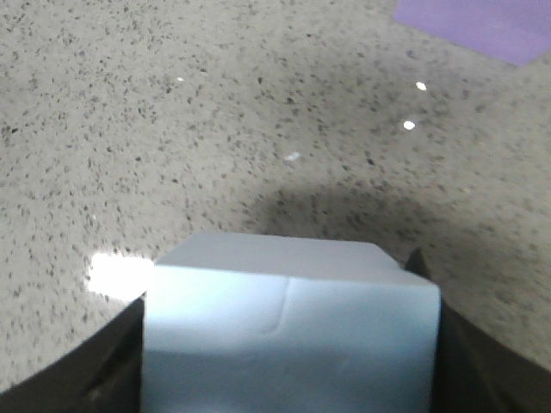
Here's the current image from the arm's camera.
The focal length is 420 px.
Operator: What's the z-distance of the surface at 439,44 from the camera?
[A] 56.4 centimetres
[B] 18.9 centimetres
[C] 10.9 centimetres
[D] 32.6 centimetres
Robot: [B] 18.9 centimetres
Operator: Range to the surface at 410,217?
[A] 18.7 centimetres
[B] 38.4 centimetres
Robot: [A] 18.7 centimetres
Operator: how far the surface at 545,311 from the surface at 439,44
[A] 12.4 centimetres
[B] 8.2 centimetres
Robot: [A] 12.4 centimetres
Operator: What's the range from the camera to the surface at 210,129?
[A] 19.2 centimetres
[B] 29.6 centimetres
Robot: [A] 19.2 centimetres
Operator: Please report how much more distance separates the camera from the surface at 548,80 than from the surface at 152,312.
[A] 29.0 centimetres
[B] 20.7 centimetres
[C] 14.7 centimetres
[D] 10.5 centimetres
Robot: [D] 10.5 centimetres
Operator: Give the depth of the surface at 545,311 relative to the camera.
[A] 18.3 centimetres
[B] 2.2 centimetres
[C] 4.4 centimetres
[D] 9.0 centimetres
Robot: [A] 18.3 centimetres
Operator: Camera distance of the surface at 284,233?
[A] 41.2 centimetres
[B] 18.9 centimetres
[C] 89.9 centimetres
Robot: [B] 18.9 centimetres
